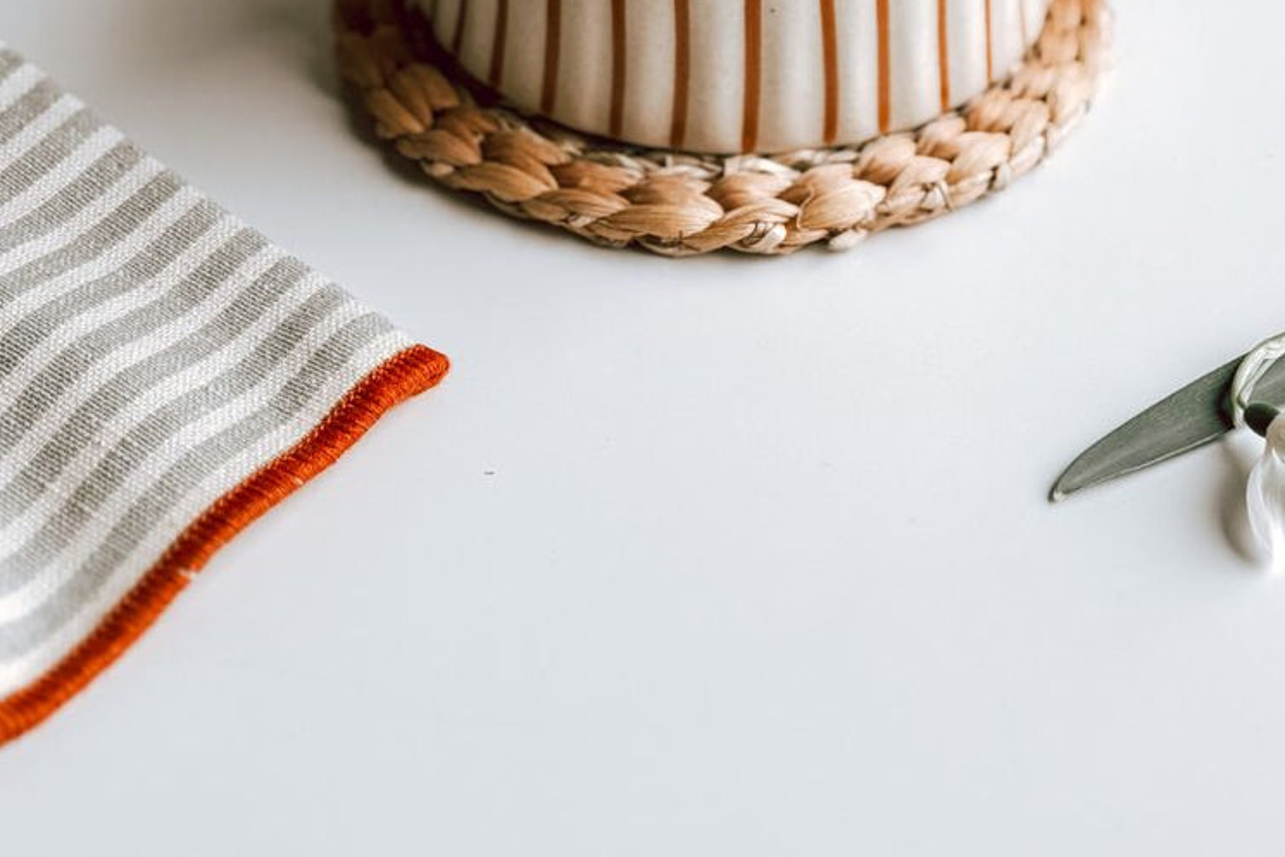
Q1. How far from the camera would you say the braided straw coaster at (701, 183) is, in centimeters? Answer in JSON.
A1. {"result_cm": 52.3}

